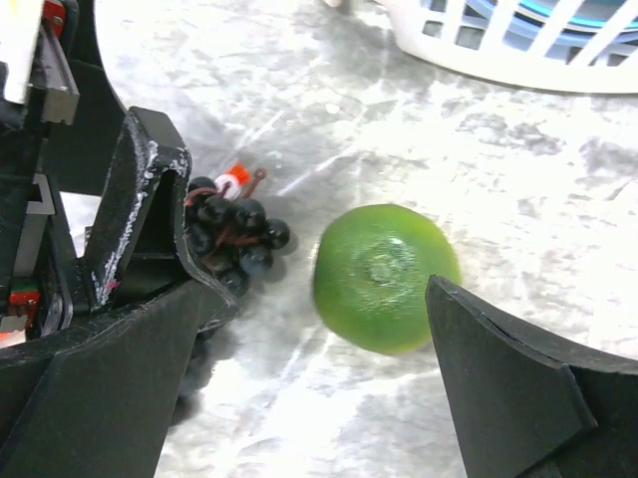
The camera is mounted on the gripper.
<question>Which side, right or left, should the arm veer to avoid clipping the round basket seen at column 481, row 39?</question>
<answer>left</answer>
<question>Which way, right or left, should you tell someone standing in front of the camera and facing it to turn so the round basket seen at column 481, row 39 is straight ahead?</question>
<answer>left</answer>
